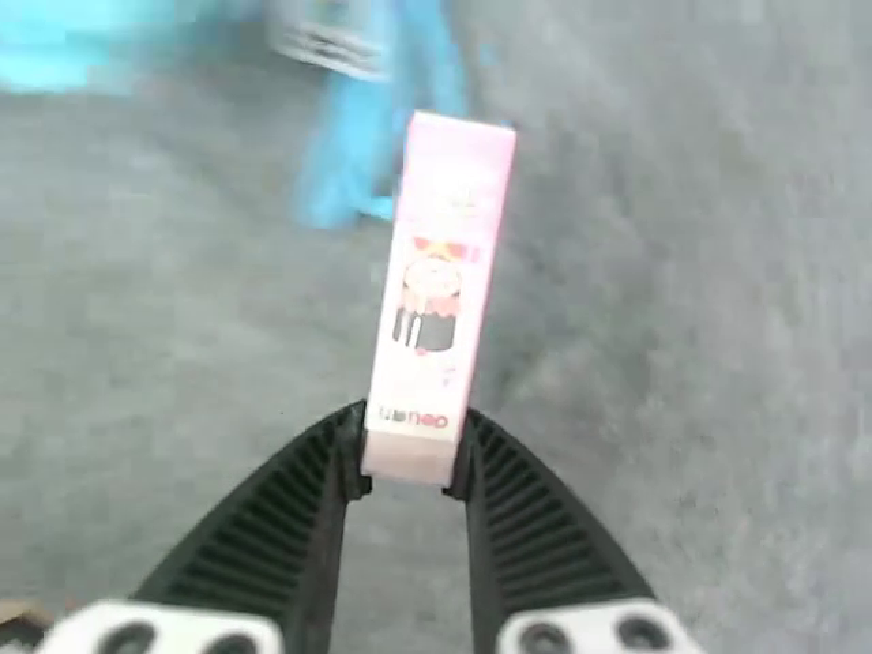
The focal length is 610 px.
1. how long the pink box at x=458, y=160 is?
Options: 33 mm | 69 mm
69 mm
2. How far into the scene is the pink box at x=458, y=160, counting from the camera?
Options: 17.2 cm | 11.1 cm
11.1 cm
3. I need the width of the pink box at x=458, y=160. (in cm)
1.9 cm
